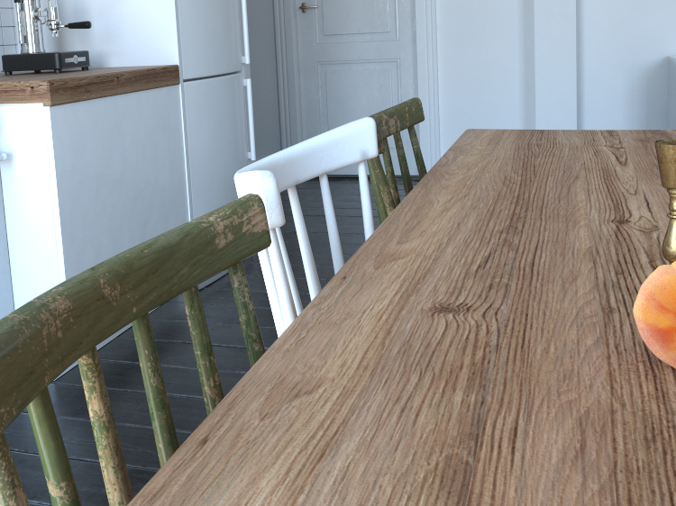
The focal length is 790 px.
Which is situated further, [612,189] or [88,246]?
[88,246]

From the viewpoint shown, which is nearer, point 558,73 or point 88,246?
point 88,246

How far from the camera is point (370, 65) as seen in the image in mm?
4963

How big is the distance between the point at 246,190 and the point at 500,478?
1.42 ft

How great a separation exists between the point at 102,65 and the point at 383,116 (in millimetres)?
1771

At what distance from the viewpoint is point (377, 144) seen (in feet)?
3.92

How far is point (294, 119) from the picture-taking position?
5.11 meters

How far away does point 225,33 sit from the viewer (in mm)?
3155

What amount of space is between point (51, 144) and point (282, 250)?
137 centimetres

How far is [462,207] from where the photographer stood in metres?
1.14

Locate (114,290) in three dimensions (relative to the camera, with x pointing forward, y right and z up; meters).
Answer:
(0.59, -0.17, -0.03)

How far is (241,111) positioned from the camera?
11.1ft

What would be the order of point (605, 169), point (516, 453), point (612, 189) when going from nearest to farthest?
point (516, 453), point (612, 189), point (605, 169)

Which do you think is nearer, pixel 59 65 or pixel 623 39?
pixel 59 65

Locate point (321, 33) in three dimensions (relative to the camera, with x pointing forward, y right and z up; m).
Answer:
(4.99, -0.11, 1.41)

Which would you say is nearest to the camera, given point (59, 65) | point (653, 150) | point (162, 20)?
point (653, 150)

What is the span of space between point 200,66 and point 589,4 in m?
2.58

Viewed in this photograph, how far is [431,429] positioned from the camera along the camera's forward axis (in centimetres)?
55

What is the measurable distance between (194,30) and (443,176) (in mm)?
1845

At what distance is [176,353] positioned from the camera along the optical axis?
99.8 inches

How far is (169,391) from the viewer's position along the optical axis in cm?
228

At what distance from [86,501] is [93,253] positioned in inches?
32.7

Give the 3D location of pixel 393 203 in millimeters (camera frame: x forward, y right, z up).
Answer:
(1317, 91, 82)
